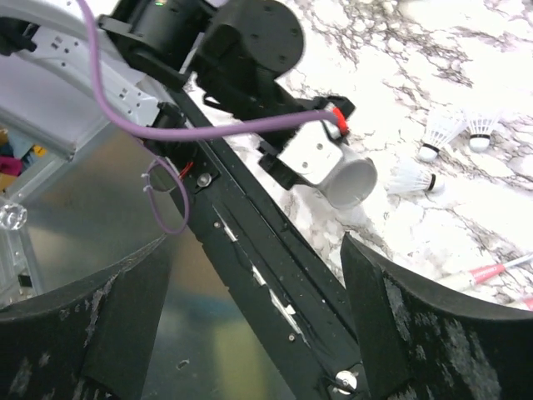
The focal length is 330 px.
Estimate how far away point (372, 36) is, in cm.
64.1
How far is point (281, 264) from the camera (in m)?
0.552
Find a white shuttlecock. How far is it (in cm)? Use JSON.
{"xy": [411, 177], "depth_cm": 48.1}
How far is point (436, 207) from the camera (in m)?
0.496
